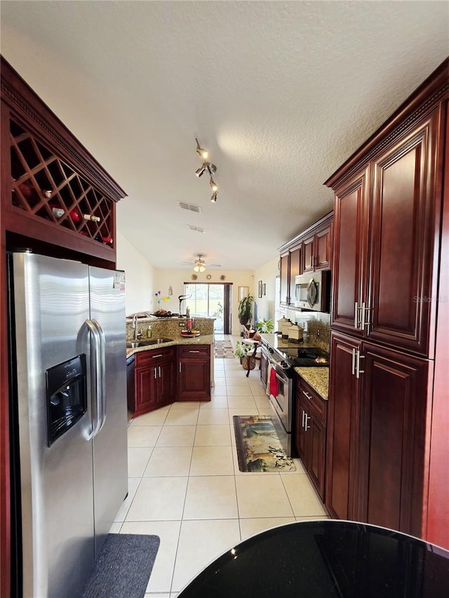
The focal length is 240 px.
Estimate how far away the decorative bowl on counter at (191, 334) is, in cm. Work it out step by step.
Opposite edges: (180, 333), (200, 333)
Physical span ~ 32.5 cm
Span in the image = 200 - 180 = 20 px
Distance from the camera = focal length * physical span / span in the image = 240 * 32.5 / 20 = 390.0 cm
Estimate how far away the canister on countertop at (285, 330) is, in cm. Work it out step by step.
Opposite edges: (284, 318), (284, 339)
Physical span ~ 33.9 cm
Span in the image = 339 - 318 = 21 px
Distance from the camera = focal length * physical span / span in the image = 240 * 33.9 / 21 = 387.4 cm
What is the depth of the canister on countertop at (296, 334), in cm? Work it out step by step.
Opposite edges: (295, 324), (295, 342)
Physical span ~ 26.3 cm
Span in the image = 342 - 324 = 18 px
Distance from the camera = focal length * physical span / span in the image = 240 * 26.3 / 18 = 350.7 cm
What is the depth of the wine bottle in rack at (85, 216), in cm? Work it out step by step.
Opposite edges: (69, 213), (99, 222)
Physical span ~ 19.6 cm
Span in the image = sqrt((99 - 69)**2 + (222 - 213)**2) = 31 px
Distance from the camera = focal length * physical span / span in the image = 240 * 19.6 / 31 = 151.7 cm
